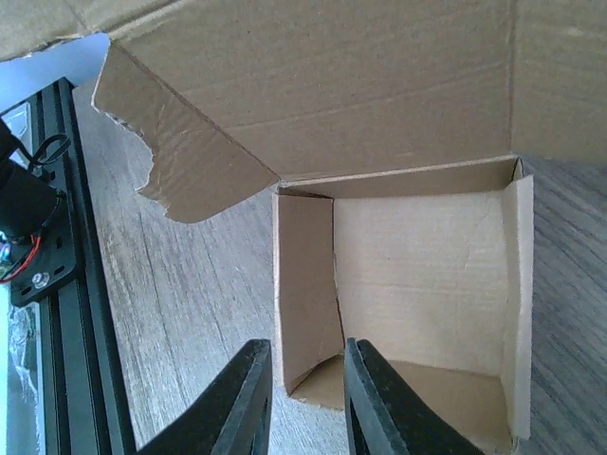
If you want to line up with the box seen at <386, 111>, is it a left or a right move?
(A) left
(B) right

(B) right

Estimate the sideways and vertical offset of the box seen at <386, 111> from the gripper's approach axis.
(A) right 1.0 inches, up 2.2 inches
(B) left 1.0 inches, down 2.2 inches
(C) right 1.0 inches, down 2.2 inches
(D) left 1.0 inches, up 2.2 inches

(A) right 1.0 inches, up 2.2 inches

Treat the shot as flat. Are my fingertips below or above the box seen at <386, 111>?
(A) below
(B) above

(A) below

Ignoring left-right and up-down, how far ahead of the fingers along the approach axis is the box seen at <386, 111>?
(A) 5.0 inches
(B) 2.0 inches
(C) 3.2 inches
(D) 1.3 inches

(B) 2.0 inches

